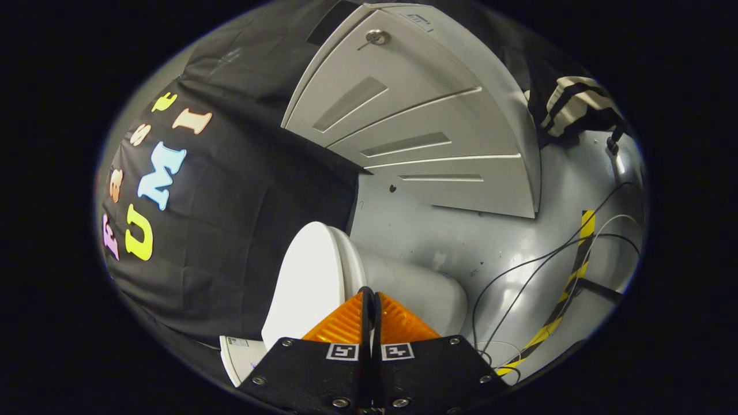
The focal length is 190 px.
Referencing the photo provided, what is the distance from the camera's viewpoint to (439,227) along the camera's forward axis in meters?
0.600

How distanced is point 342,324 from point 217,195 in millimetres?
982

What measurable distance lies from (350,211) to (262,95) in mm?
987

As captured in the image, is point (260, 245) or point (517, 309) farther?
point (260, 245)

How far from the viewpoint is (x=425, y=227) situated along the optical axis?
0.640 metres

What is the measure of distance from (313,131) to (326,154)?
86.2cm

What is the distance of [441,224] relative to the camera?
1.956 feet

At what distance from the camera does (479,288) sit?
430mm

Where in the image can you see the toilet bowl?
(415, 287)

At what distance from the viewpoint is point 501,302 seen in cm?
35.1

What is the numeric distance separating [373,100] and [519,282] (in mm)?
520

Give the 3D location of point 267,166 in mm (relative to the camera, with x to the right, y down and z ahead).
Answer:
(-572, -298, 859)

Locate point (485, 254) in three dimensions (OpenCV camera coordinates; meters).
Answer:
(0.312, 0.127, 0.458)

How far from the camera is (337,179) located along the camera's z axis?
116.7cm

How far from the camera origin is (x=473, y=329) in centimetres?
37.4

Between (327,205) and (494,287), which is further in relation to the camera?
(327,205)

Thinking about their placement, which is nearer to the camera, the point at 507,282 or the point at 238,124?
the point at 507,282

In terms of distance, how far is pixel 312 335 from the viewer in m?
0.081

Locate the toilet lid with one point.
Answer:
(305, 276)
